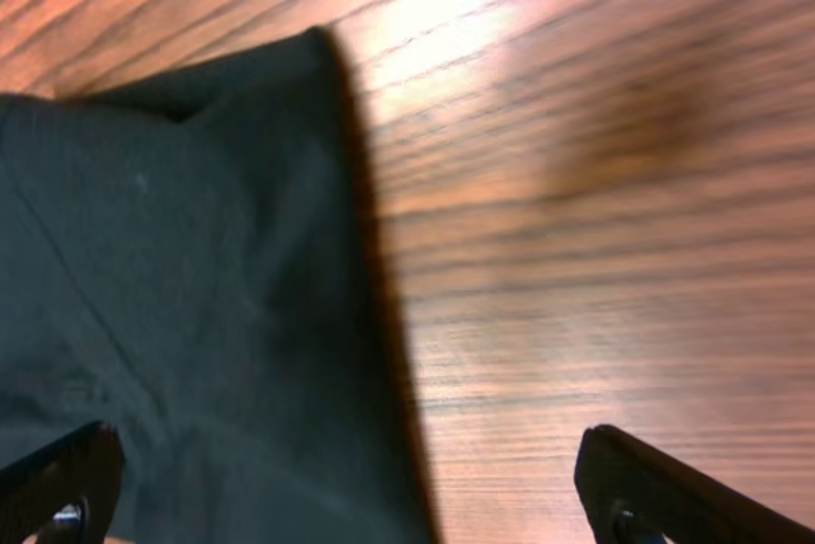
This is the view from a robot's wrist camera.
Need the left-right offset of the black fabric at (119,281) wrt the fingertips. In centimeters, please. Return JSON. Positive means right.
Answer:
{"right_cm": -8.4}
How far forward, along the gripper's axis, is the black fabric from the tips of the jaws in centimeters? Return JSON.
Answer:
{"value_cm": 8.9}
